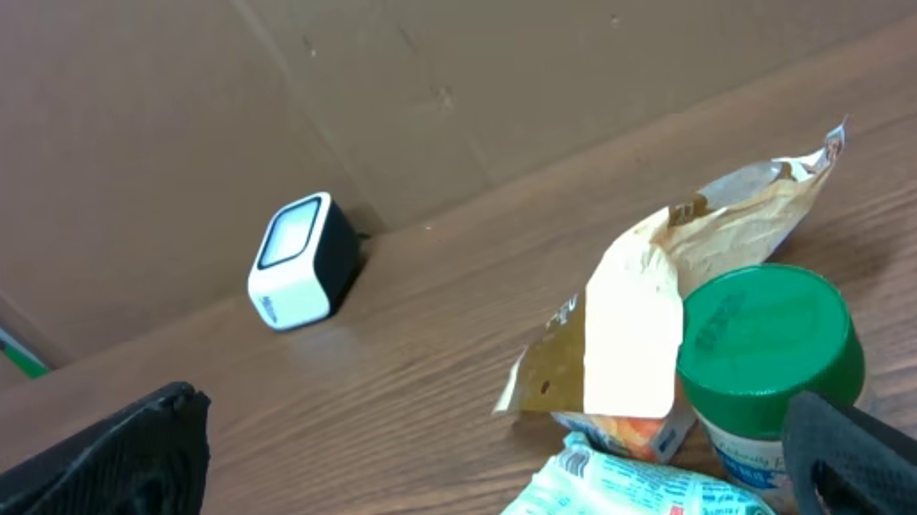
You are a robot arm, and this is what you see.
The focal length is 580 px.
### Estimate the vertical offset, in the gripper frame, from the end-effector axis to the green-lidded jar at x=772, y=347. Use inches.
down: 2.3

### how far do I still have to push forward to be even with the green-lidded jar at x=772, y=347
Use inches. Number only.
3.5

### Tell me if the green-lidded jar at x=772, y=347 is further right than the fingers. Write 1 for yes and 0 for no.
1

